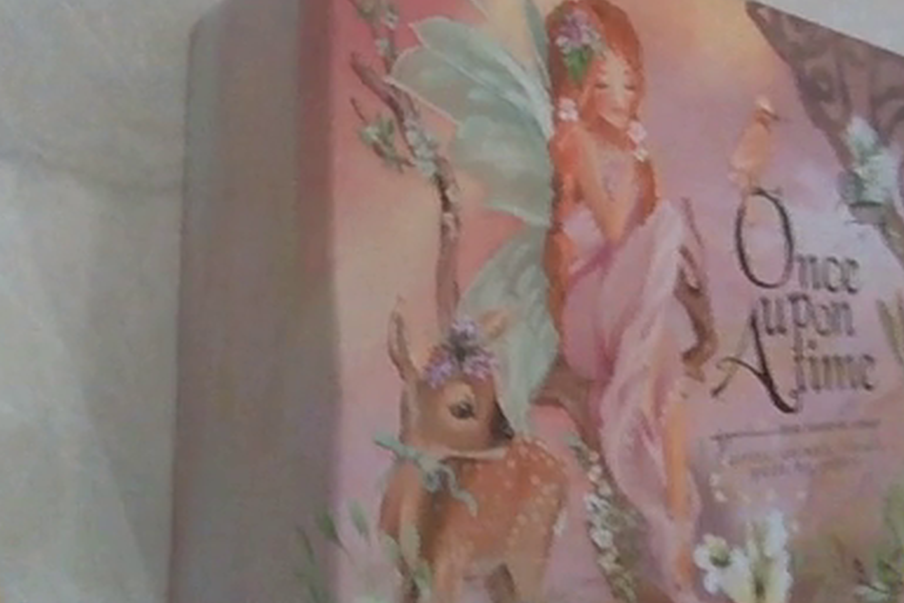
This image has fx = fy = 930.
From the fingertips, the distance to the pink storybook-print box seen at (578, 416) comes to 111 millimetres.
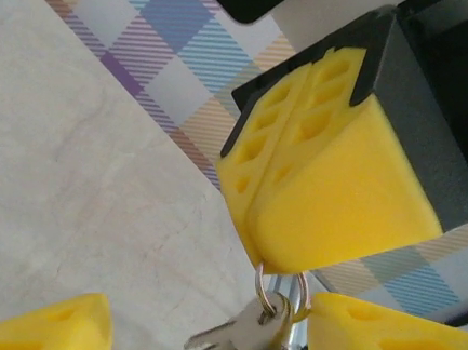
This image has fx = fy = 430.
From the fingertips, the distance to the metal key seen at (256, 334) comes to 11 millimetres.
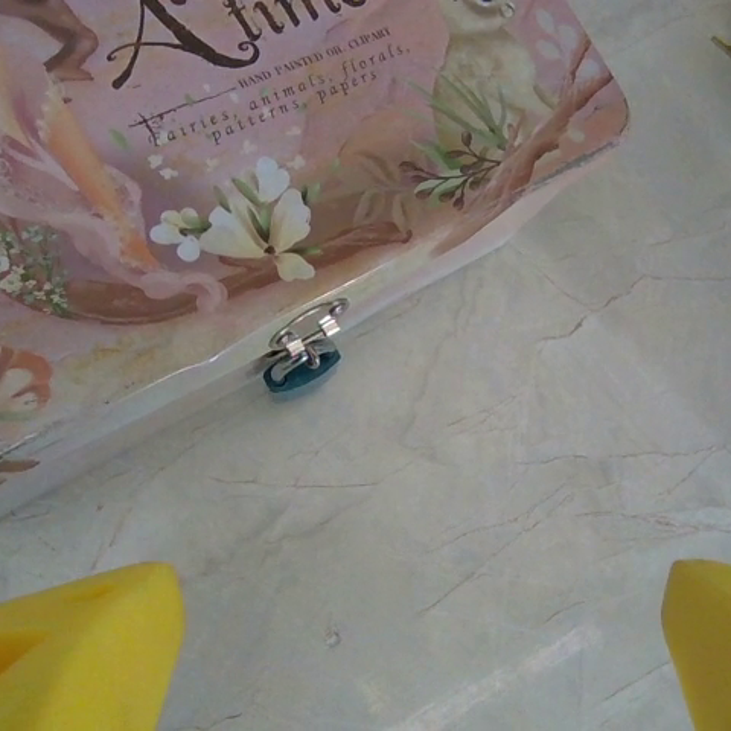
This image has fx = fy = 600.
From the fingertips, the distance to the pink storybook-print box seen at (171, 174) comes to 110 millimetres.
